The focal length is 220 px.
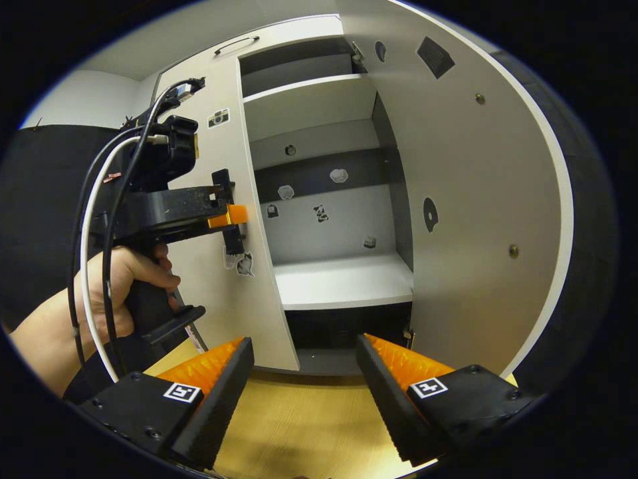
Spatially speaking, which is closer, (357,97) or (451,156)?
(451,156)

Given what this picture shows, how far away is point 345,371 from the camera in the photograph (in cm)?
36.3

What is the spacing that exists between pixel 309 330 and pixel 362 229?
0.341 m

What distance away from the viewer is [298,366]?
36.0 cm

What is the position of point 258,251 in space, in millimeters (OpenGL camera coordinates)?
(-86, -19, -294)

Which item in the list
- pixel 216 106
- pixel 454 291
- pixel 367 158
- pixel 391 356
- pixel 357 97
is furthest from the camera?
pixel 367 158

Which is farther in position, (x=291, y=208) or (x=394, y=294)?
(x=291, y=208)

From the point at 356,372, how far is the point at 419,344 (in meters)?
0.179

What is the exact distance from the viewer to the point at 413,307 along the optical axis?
0.316 metres

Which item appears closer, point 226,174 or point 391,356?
point 391,356

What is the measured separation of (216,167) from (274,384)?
57.7cm

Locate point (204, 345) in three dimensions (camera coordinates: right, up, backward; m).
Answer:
(-0.258, -0.277, -0.378)

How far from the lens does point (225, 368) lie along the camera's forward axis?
89mm

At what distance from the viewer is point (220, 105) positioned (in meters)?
0.249

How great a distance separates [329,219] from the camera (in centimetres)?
55.9

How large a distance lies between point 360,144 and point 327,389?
709 millimetres

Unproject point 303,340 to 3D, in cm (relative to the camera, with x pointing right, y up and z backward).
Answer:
(-3.6, -29.5, -49.2)

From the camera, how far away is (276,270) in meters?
0.559

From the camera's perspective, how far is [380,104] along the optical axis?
0.340m

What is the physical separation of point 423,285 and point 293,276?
310mm

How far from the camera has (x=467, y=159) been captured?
4.17 inches

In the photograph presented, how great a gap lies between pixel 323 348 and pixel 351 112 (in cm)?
65.7

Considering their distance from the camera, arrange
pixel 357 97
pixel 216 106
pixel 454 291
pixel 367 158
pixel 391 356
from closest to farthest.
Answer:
pixel 391 356 < pixel 454 291 < pixel 216 106 < pixel 357 97 < pixel 367 158
